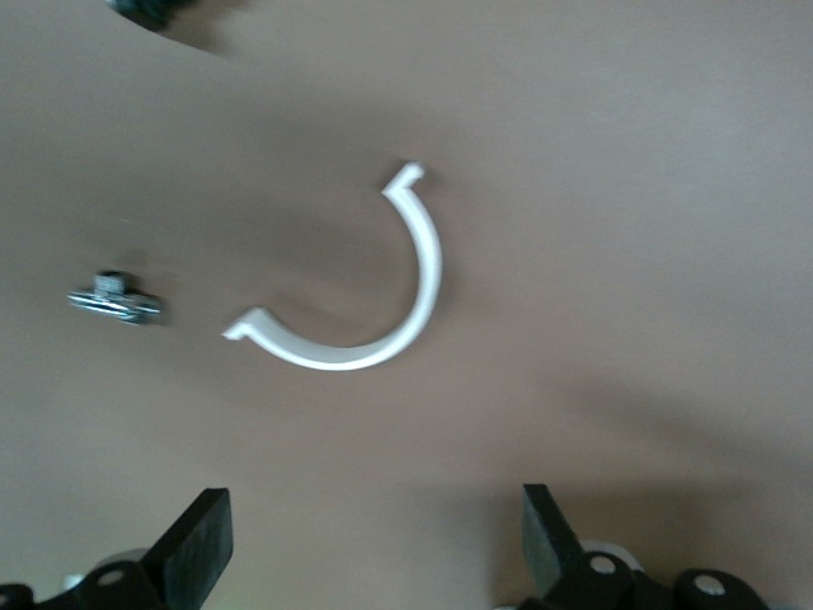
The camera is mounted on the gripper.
What's the forward offset of the small metal fitting located at column 111, row 298 from the fingertips along the tool axis? Tell me briefly. Answer: Approximately 22.8 cm.
From the wrist camera, does the small metal fitting located at column 111, row 298 show up left or right of the gripper? Tell me briefly. Answer: Left.
Gripper vs the small metal fitting located at column 111, row 298 in the camera picture: move up or move down to point straight at it? Tell me briefly. Answer: Go up.
